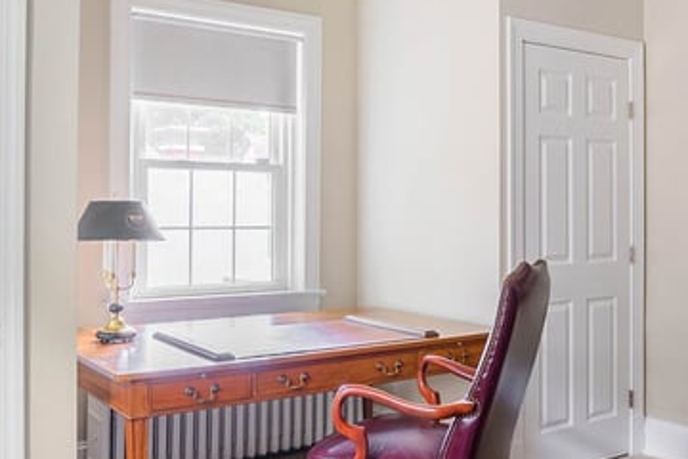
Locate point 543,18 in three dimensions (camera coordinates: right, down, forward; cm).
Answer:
(95, -100, 379)

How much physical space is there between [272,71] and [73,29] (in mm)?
1754

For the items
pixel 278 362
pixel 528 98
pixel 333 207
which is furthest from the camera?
pixel 333 207

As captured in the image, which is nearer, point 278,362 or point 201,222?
point 278,362

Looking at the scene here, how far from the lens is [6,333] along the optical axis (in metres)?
2.55

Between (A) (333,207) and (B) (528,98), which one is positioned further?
(A) (333,207)

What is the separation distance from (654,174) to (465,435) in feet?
7.44

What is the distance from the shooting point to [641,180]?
422cm

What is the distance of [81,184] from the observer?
383cm

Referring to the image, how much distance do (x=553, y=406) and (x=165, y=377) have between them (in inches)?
79.7

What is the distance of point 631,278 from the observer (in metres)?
4.19

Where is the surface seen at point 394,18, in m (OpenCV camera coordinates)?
(0.28, -1.12, 4.34)

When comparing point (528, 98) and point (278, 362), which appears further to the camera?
point (528, 98)

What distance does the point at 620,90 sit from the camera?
4136 millimetres

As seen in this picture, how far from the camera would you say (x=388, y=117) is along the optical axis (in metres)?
4.37

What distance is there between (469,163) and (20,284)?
2073mm

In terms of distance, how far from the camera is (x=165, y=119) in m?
4.09

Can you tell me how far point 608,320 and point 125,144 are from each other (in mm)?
2552

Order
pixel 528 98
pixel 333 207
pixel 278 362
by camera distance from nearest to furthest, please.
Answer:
pixel 278 362
pixel 528 98
pixel 333 207

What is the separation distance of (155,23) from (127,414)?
2101 millimetres

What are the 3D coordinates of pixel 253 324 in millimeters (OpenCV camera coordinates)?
(-397, 429, 3703)

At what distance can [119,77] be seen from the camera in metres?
3.90

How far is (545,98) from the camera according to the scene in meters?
3.82
